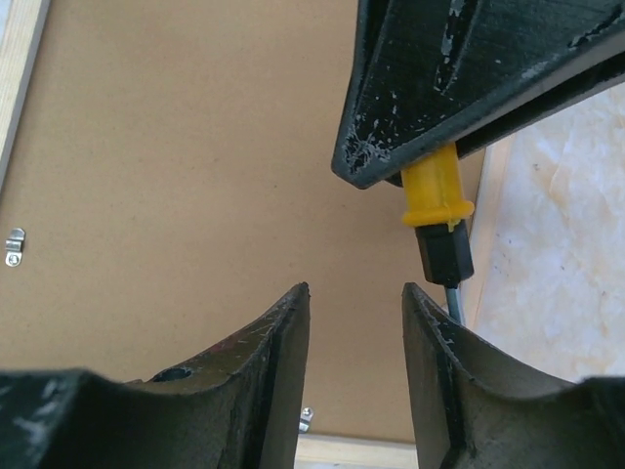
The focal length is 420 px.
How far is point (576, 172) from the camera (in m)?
0.357
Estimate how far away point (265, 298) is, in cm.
28.5
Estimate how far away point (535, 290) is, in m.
0.346
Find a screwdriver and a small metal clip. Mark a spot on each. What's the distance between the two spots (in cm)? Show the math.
Screwdriver: pixel (440, 209), depth ≈ 10.6 cm
Small metal clip: pixel (15, 241), depth ≈ 25.7 cm
Gap in the image plane ≈ 23.5 cm
Depth gap = 25.7 − 10.6 = 15.1 cm
Total distance = √(gap in the image plane² + depth gap²) = √(23.5² + 15.1²) = 27.9 cm
